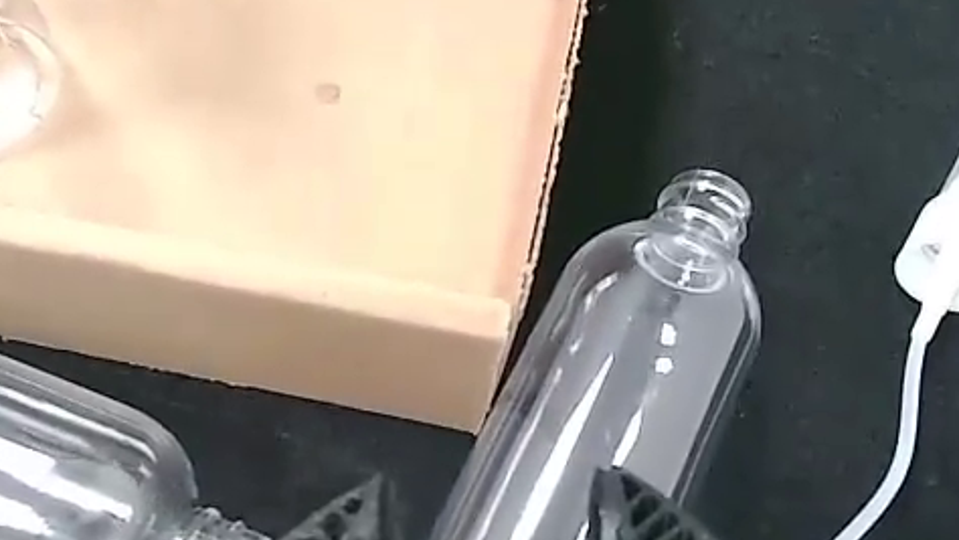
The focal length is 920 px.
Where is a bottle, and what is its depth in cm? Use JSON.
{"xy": [638, 350], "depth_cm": 16.6}
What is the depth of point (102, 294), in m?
0.16
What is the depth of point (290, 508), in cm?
18.6
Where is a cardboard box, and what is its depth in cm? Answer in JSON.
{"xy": [284, 187], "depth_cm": 21.0}
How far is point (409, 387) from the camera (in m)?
0.17
